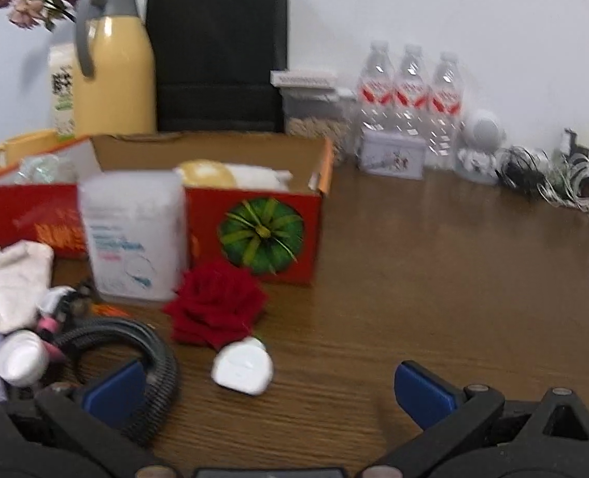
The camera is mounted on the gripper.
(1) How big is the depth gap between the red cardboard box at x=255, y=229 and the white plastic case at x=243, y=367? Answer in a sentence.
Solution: It's 7.5 cm farther away.
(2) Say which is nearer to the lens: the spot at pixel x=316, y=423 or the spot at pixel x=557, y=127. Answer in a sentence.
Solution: The spot at pixel x=316, y=423 is closer.
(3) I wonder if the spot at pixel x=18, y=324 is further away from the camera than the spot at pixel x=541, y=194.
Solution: No
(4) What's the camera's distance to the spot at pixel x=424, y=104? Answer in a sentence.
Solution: That's 61.7 cm.
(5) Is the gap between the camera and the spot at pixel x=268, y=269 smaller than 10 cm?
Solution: No
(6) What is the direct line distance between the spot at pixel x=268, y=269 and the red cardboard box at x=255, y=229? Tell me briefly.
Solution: 3.1 cm or so.
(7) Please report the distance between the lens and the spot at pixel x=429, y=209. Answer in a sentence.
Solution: It's about 45.4 cm away.
